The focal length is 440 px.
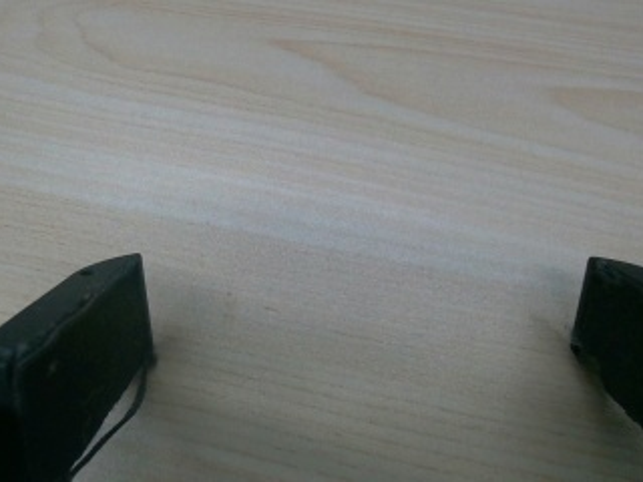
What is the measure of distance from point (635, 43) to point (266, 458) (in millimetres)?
170

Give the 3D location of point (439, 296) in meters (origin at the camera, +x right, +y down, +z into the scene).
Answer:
(0.028, 0.013, 0.105)

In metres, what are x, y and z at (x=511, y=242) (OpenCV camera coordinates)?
(0.049, 0.000, 0.112)

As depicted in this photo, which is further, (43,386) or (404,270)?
(404,270)

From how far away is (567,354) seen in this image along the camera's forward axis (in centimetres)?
9.9

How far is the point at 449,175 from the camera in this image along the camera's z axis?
12.1 centimetres

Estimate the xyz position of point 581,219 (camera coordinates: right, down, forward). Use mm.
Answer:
(69, -6, 115)

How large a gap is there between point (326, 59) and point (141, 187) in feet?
0.232

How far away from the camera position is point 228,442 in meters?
0.091

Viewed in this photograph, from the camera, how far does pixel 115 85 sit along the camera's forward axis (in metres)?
0.136

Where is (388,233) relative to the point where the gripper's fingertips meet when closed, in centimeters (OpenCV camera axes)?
(0.9, -0.8, 0.1)

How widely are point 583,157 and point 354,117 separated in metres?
0.066

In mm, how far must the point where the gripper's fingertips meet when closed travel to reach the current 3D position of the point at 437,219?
25

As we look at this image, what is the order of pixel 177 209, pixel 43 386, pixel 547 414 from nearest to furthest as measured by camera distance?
pixel 43 386, pixel 547 414, pixel 177 209

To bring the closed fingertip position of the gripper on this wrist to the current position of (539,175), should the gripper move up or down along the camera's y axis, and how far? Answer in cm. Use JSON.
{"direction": "up", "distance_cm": 2.5}

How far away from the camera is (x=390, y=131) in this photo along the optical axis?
128mm

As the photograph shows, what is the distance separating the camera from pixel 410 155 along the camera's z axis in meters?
0.124

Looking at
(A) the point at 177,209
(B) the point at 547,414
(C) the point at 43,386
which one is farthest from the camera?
(A) the point at 177,209

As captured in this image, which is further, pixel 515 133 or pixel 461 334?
pixel 515 133

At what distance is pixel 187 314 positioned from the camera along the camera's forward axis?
0.104 metres

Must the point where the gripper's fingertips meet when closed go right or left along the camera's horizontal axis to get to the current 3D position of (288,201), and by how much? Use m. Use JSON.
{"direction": "left", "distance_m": 0.018}

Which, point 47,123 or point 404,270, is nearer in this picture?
point 404,270

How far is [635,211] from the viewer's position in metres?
0.116

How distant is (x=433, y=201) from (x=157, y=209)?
0.241 ft

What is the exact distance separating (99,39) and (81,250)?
79 mm

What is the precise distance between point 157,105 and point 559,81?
12.5cm

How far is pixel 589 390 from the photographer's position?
0.096 metres
